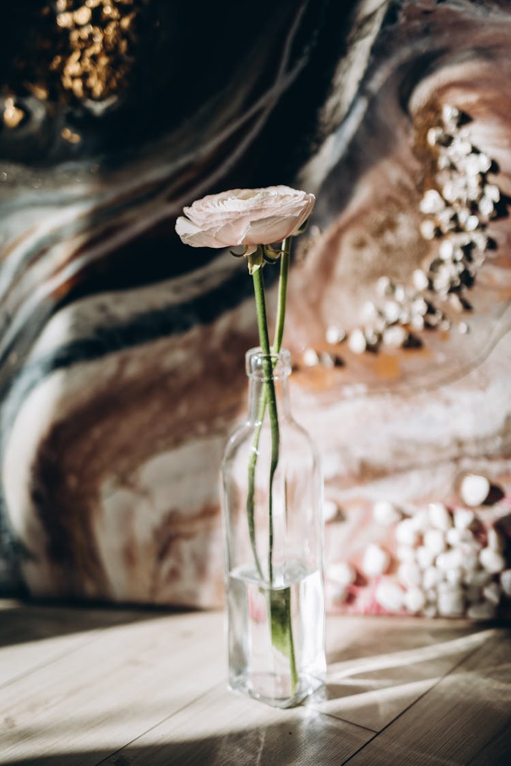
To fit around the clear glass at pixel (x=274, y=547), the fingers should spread 5.6 cm.
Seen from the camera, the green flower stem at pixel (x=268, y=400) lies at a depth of 58.4 cm.
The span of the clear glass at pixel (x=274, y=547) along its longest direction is 21.1 cm.
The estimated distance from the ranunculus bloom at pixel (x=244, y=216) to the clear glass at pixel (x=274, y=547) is 20.6 cm.
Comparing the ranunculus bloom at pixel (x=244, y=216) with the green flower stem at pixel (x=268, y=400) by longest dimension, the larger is the green flower stem.
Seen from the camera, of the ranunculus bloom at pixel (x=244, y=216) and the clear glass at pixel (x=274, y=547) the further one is the clear glass.
